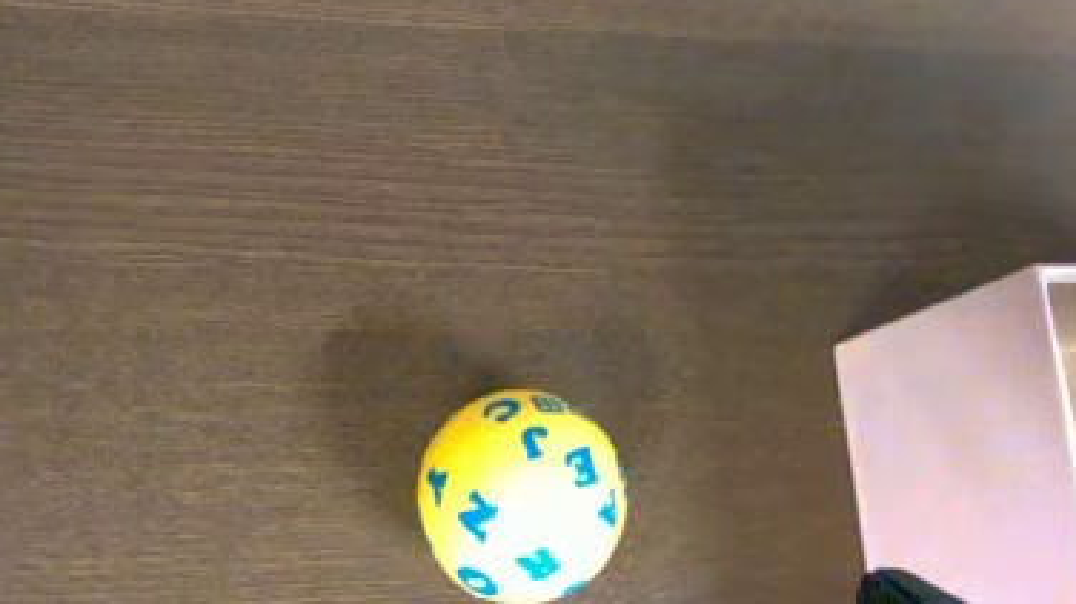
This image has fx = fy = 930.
Query: For my lab report, what is the width of the ball at <522, 493>?
Result: approx. 6.3 centimeters
Query: For this image, determine the depth of the ball at <522, 493>.
Result: approx. 27.0 centimeters
